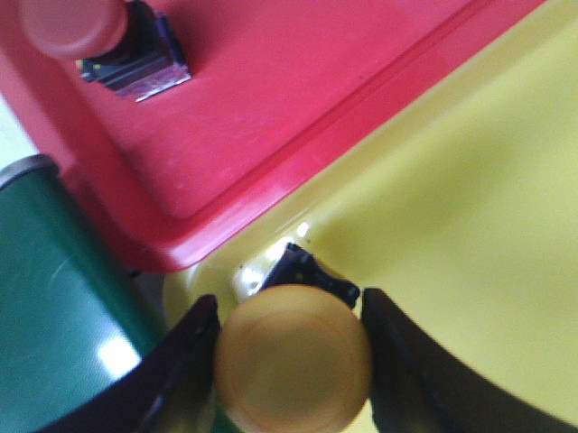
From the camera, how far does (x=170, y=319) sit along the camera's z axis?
0.674 ft

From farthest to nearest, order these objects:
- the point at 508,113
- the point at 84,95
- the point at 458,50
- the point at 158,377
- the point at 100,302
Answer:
the point at 84,95, the point at 508,113, the point at 458,50, the point at 100,302, the point at 158,377

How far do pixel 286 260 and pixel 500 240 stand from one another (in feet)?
0.445

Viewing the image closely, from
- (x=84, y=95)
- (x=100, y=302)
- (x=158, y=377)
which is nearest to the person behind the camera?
(x=158, y=377)

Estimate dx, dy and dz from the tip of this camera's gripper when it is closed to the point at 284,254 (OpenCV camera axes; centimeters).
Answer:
(-0.4, -1.7, 1.5)

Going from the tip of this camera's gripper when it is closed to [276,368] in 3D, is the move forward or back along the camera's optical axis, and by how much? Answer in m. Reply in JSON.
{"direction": "back", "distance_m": 0.022}

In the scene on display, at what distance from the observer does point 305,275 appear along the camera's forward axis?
0.125 meters

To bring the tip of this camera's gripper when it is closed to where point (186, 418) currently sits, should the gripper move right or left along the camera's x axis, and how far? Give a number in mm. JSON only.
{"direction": "left", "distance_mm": 20}

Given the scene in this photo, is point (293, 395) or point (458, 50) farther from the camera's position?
point (458, 50)

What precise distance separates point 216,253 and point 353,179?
0.254 ft

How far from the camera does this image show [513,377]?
0.215 metres

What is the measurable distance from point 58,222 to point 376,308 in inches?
5.13

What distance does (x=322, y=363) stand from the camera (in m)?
0.095

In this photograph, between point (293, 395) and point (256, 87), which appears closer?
point (293, 395)

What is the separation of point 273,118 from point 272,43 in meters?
0.038

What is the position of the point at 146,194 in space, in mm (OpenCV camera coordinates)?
(-72, -6, 231)

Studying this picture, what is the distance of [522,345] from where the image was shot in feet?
0.704

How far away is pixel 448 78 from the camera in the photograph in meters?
0.191

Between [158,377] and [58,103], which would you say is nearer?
[158,377]

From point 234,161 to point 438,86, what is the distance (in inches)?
4.08

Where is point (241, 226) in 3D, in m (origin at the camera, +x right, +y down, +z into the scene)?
(-0.020, 0.009, 0.198)

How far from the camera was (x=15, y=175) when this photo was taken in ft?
0.560

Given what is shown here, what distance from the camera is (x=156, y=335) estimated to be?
172 millimetres

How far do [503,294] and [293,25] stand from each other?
16.9cm

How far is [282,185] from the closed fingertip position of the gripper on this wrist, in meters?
0.090

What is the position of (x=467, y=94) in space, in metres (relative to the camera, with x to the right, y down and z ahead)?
(0.087, -0.054, 0.216)

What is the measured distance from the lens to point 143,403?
69 millimetres
